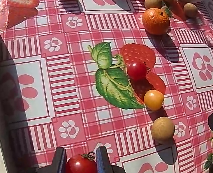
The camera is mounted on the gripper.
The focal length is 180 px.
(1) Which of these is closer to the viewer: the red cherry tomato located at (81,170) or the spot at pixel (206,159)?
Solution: red cherry tomato located at (81,170)
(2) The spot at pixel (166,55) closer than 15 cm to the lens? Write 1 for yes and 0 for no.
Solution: 0
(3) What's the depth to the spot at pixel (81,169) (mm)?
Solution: 102
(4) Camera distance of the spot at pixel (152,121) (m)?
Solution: 0.196
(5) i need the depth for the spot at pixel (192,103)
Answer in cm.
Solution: 21.7
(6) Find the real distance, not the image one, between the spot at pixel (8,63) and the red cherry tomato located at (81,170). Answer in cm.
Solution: 13.5
